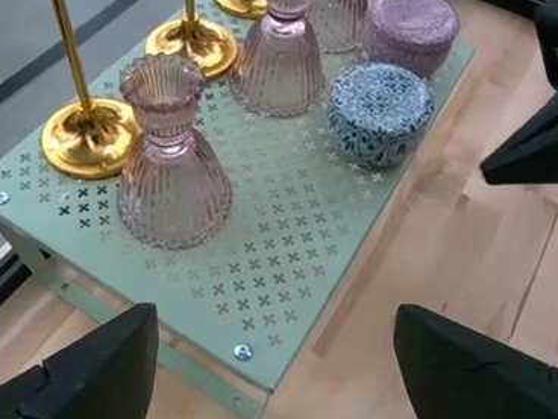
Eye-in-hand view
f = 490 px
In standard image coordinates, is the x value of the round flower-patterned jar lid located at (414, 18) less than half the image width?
no
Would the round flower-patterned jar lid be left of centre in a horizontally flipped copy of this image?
yes
